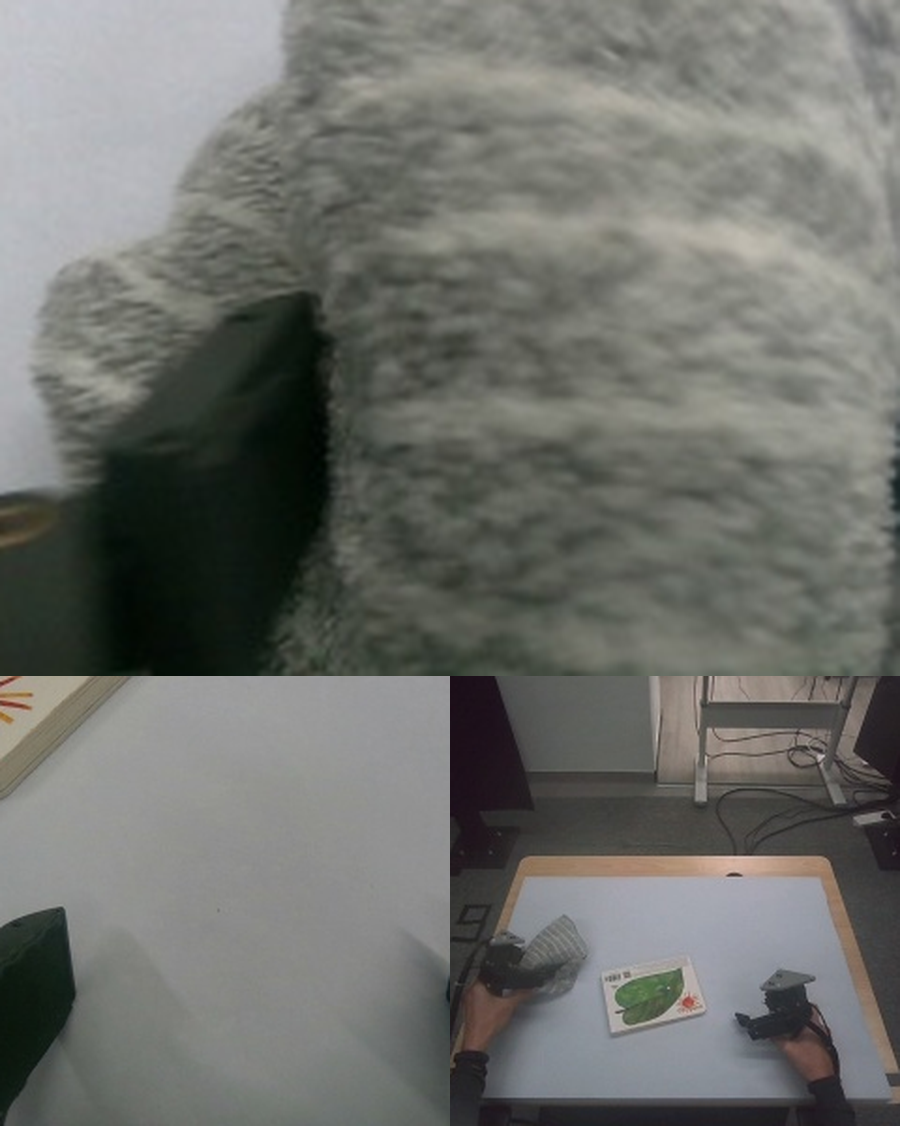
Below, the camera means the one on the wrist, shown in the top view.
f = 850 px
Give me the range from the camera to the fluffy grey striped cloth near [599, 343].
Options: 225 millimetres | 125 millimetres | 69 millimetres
69 millimetres

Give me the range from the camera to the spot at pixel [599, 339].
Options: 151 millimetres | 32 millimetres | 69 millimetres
69 millimetres

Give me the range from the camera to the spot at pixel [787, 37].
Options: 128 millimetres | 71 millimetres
71 millimetres

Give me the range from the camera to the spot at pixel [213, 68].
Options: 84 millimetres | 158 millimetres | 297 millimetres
158 millimetres

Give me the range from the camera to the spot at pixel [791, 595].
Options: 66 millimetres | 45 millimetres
66 millimetres

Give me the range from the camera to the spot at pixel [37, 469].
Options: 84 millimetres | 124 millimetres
124 millimetres

